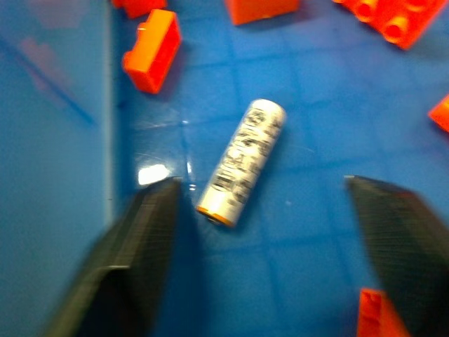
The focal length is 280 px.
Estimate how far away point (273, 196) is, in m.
0.10
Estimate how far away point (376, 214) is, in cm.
8.0
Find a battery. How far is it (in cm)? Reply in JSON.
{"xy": [242, 161], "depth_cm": 9.7}
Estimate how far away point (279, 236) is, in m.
0.10
